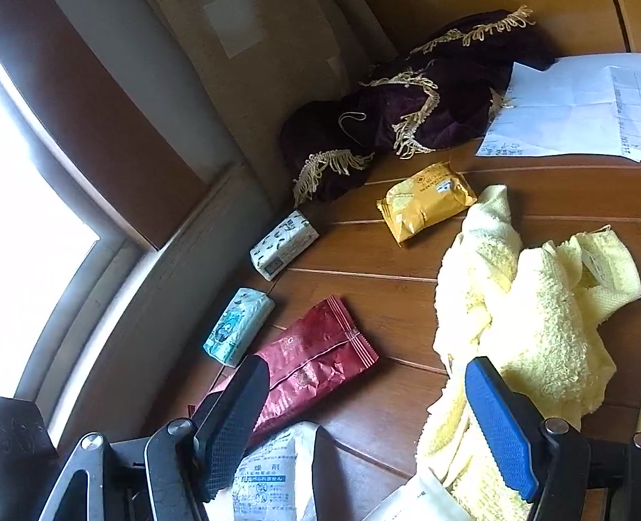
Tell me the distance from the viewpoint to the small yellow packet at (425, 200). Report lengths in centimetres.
Roughly 25.0 centimetres from the viewpoint.

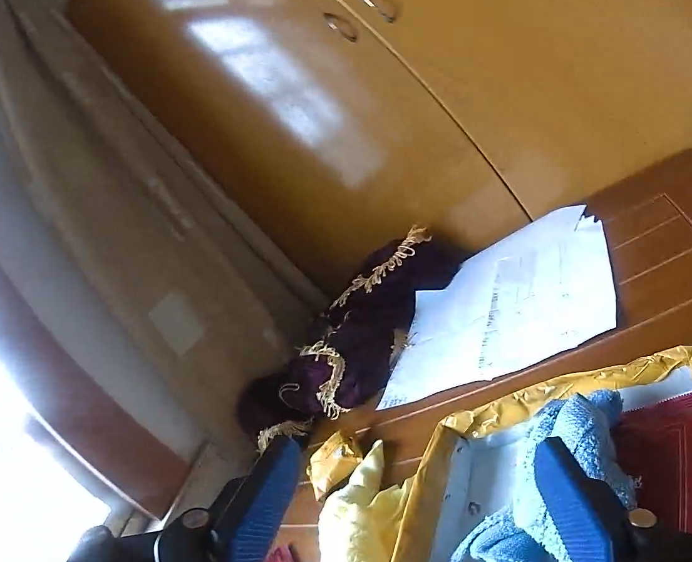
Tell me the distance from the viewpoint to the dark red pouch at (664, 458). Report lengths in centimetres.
Roughly 12.8 centimetres from the viewpoint.

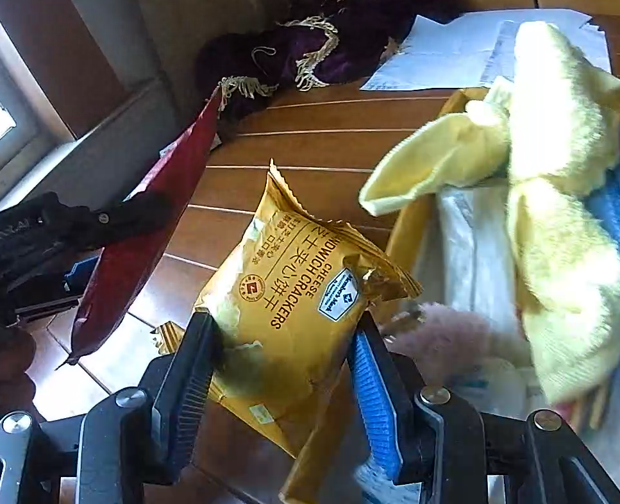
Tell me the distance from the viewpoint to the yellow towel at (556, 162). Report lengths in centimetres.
Roughly 14.5 centimetres from the viewpoint.

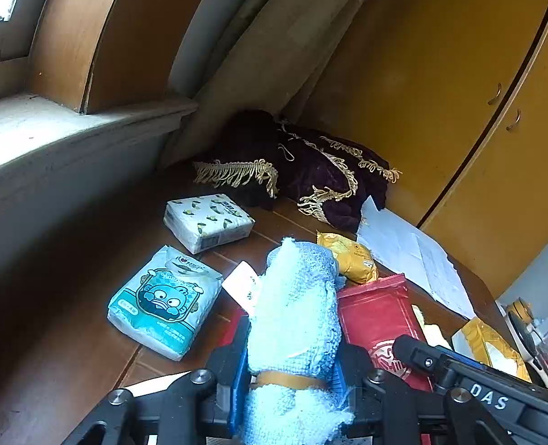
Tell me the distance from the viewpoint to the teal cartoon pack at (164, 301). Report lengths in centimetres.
Roughly 16.2 centimetres from the viewpoint.

